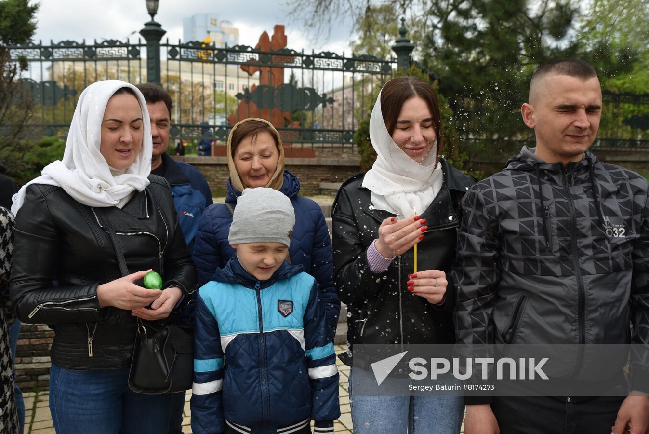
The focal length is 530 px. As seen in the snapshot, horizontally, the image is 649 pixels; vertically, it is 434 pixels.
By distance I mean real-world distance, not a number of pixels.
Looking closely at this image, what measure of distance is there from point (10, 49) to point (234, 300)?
9292mm

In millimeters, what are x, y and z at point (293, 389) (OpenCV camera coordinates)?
(-121, 667, 2043)

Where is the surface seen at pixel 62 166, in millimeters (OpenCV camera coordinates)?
(-998, -192, 2028)

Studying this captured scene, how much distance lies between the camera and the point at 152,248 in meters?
2.10

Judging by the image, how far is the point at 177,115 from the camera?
24.1 m

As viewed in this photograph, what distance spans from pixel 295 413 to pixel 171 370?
0.50m

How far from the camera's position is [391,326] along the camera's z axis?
205 cm

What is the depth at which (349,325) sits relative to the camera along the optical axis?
2256 millimetres

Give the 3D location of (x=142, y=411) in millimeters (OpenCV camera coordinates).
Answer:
(-757, 806, 2204)

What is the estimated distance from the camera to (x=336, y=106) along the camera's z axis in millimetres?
21066

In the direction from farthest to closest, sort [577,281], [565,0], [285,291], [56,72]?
[56,72] > [565,0] > [285,291] > [577,281]

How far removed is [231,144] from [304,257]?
0.66 meters

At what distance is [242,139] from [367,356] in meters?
1.17

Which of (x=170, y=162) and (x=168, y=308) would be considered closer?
(x=168, y=308)

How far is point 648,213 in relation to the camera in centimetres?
192

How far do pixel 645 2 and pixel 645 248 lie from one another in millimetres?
7670

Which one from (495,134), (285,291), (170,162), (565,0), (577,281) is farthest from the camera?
(565,0)

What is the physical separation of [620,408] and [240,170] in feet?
5.99

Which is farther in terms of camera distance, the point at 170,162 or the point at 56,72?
the point at 56,72

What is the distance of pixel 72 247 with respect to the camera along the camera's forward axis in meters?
1.94

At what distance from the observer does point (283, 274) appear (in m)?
2.14

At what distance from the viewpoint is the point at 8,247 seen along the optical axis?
2135mm
